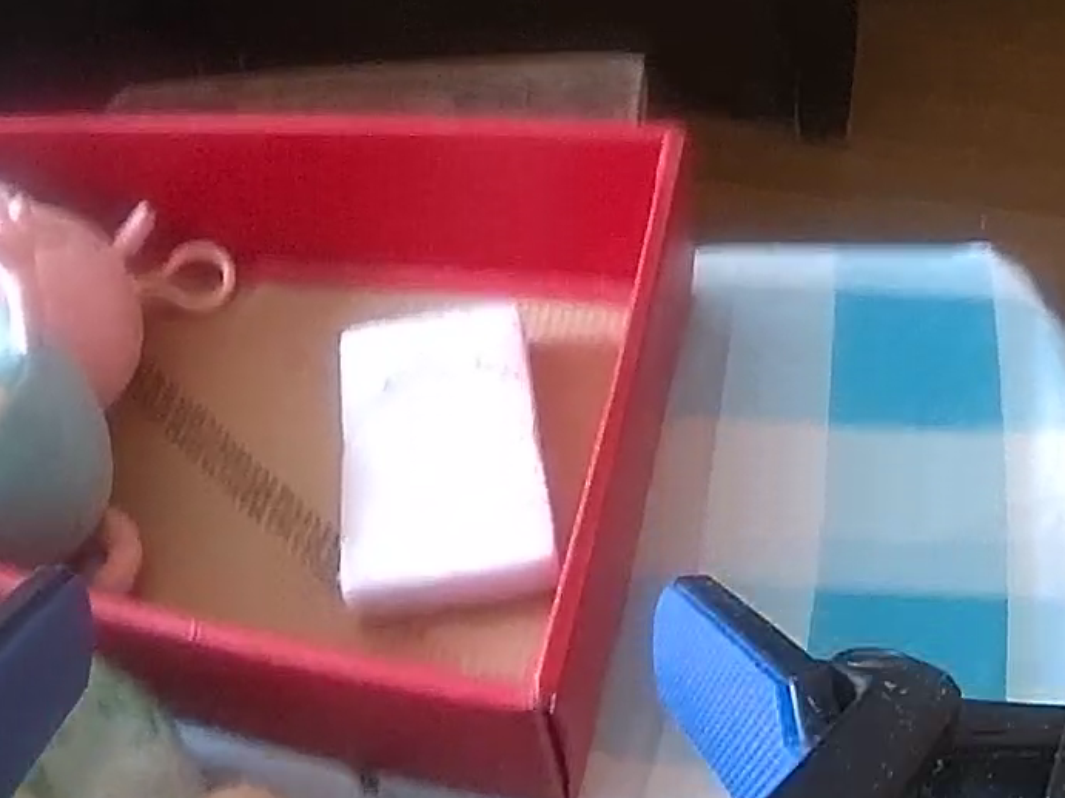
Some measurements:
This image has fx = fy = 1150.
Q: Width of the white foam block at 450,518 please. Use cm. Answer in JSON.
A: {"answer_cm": 5.7}
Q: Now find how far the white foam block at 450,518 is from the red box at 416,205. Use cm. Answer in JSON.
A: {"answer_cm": 11.8}
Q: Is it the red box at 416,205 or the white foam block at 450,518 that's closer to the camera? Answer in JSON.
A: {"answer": "white foam block"}
